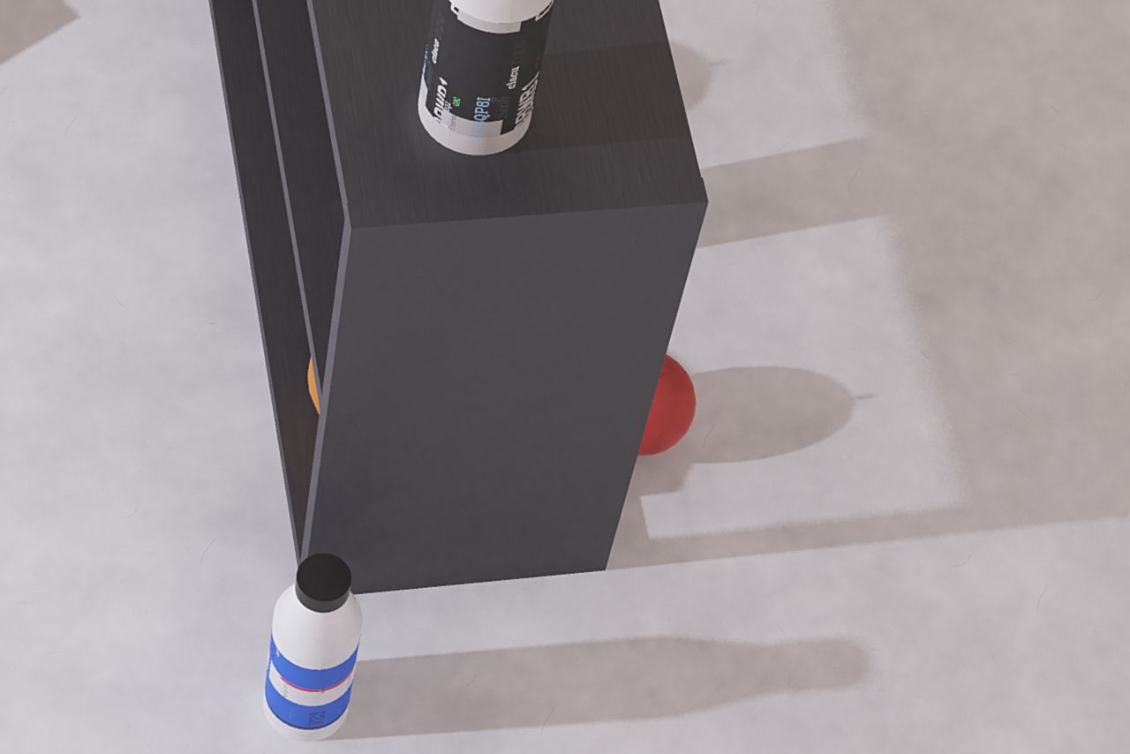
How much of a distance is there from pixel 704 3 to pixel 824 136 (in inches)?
5.05

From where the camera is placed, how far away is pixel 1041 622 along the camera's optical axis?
2114 mm

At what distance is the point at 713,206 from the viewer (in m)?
2.249

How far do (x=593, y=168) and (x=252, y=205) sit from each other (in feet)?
1.506

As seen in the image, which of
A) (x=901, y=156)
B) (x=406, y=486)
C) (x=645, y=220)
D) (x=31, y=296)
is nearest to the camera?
(x=645, y=220)

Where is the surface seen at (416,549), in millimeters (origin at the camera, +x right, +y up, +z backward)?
(-86, -100, -2030)

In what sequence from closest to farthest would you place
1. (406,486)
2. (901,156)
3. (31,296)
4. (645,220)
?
1. (645,220)
2. (406,486)
3. (31,296)
4. (901,156)

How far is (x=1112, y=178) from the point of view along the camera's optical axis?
2302mm

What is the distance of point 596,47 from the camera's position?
181.8cm

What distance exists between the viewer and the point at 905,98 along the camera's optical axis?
2.316 metres

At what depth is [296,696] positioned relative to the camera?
1.964 m

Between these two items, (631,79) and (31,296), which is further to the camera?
(31,296)

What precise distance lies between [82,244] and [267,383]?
15.1 centimetres

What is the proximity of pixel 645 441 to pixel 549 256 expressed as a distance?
33.3 cm

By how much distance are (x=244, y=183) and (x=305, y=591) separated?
390 millimetres

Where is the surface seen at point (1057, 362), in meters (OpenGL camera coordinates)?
(0.311, 0.009, -2.218)

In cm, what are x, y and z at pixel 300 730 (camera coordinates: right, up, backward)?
(-15.1, -20.2, -199.7)

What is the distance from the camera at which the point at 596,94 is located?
5.912ft

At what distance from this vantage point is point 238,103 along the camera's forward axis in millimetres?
2225

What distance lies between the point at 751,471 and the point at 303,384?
0.279 meters

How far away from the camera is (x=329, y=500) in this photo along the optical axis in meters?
1.964

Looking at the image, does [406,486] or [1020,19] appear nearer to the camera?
[406,486]
